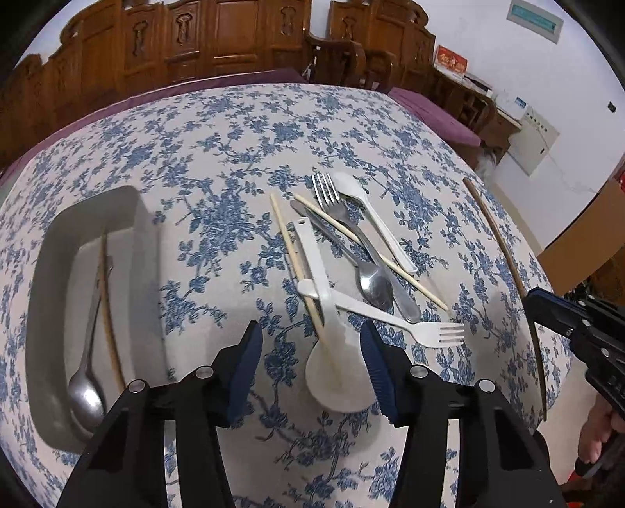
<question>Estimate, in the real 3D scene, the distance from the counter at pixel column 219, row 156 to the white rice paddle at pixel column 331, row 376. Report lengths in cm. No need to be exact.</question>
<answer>28 centimeters</answer>
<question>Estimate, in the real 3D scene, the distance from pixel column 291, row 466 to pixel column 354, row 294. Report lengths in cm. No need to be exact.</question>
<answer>15 centimeters</answer>
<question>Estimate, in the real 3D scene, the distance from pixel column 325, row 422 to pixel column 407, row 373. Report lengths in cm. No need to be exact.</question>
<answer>10 centimeters</answer>
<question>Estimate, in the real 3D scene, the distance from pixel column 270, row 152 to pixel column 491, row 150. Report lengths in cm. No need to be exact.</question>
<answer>167 centimeters</answer>
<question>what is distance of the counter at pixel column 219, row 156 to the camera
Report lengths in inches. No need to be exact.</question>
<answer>11 inches</answer>
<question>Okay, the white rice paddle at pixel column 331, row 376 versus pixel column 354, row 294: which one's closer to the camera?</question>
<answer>The white rice paddle at pixel column 331, row 376</answer>
